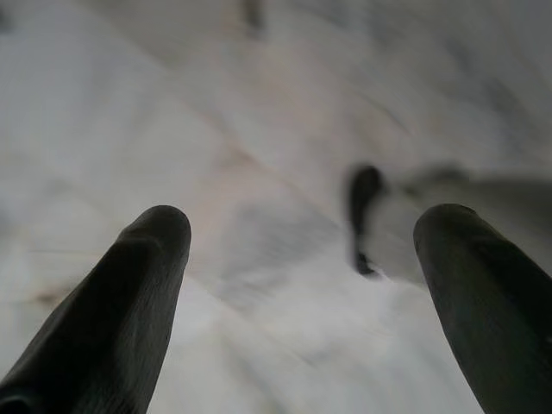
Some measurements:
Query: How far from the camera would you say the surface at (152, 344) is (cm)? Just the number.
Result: 7.3
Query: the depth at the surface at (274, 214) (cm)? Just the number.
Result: 57.1
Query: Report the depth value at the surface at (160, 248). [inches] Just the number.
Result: 3.1
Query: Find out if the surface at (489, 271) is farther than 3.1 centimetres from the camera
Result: yes
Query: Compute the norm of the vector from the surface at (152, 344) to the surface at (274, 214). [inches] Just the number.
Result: 19.6
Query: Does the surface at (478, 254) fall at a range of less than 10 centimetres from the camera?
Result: yes
